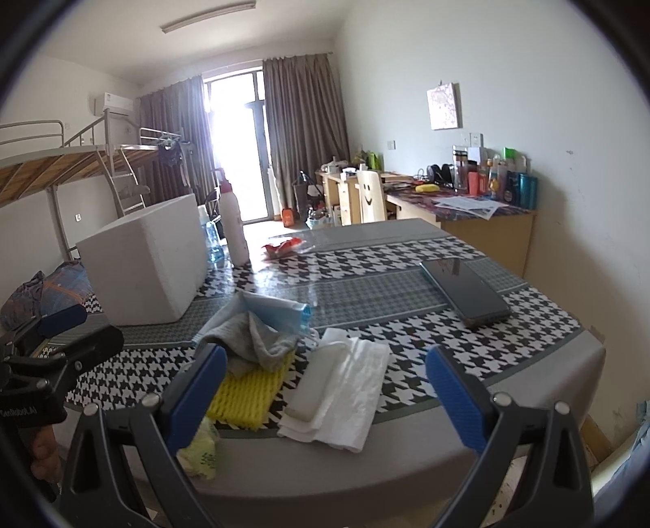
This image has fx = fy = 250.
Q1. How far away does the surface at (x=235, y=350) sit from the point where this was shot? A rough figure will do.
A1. Maybe 20 cm.

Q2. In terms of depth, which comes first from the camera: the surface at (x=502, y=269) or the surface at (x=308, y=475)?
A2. The surface at (x=308, y=475) is closest.

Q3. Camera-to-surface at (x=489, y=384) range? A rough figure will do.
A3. Approximately 17 cm.

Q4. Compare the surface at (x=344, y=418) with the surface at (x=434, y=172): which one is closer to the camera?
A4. The surface at (x=344, y=418) is closest.

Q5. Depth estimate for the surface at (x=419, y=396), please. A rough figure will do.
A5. Looks like 18 cm.

